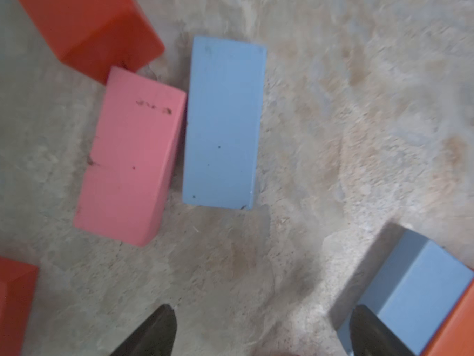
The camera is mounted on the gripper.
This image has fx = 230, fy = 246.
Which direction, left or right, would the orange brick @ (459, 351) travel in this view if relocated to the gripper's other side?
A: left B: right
A
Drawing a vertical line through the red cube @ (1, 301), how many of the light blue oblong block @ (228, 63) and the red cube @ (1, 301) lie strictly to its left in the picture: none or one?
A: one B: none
B
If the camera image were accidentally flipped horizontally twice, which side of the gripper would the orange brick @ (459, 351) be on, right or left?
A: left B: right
B
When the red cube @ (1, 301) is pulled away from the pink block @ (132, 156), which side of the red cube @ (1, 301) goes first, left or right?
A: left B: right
A
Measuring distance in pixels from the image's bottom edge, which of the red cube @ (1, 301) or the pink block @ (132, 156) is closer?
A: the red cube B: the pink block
A
